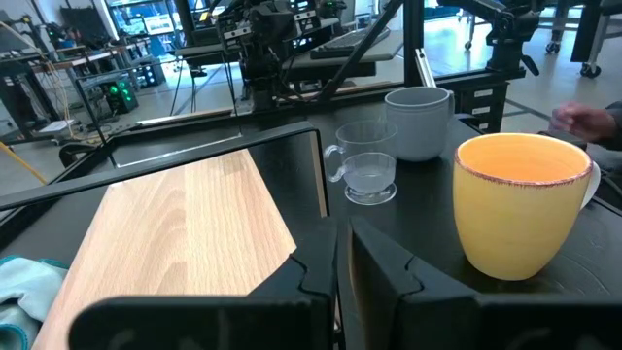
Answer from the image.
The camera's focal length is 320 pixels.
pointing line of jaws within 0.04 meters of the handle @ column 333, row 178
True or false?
false

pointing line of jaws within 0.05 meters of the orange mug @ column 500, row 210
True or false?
false

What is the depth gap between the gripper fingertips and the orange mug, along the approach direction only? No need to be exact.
About 0.11 meters.

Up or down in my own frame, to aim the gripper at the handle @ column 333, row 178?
Down.

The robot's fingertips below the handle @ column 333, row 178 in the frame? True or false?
True.

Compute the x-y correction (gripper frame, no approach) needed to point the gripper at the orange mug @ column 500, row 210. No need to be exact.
0.12 meters to the right; 0.04 meters down.

